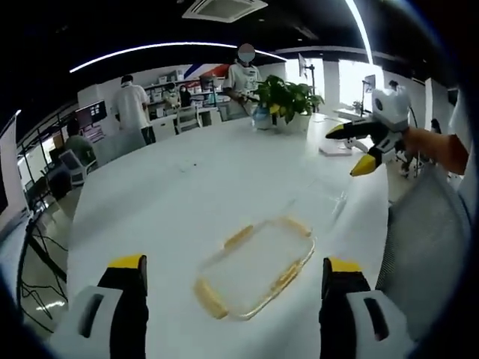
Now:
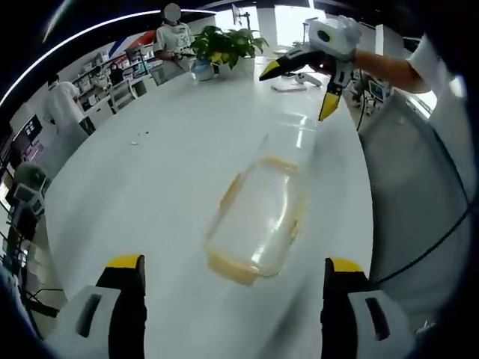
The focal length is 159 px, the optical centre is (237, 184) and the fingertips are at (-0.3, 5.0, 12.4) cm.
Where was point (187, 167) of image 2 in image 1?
[216, 205]
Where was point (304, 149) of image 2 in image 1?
[325, 218]
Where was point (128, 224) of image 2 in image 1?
[147, 231]
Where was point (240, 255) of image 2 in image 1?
[223, 292]
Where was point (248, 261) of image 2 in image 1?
[227, 299]
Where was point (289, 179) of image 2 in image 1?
[299, 242]
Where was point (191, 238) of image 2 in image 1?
[191, 263]
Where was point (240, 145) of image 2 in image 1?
[268, 200]
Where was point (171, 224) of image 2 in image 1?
[181, 246]
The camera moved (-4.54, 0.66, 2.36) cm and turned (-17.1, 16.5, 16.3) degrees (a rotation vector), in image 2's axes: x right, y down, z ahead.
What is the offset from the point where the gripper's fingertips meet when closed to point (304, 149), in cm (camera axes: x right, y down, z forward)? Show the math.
Same point in image 1: (325, 218)
Lens distortion: too large to triangulate
Depth by eye ≈ 30.1 cm
Right of the camera ≈ 13.8 cm
Down from the camera ≈ -7.2 cm
Offset = (right, down, depth) - fingertips = (13.8, -7.2, 30.1) - (-0.3, 5.0, 12.4) = (14.1, -12.2, 17.7) cm
Is that point where the fingertips would close? no
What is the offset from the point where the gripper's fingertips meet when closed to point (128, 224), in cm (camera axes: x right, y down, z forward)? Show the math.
Same point in image 1: (147, 231)
Lens distortion: too large to triangulate
Depth by eye ≈ 23.1 cm
Right of the camera ≈ -19.6 cm
Down from the camera ≈ 7.1 cm
Offset = (right, down, depth) - fingertips = (-19.6, 7.1, 23.1) - (-0.3, 5.0, 12.4) = (-19.3, 2.1, 10.7) cm
Is that point where the fingertips would close? no
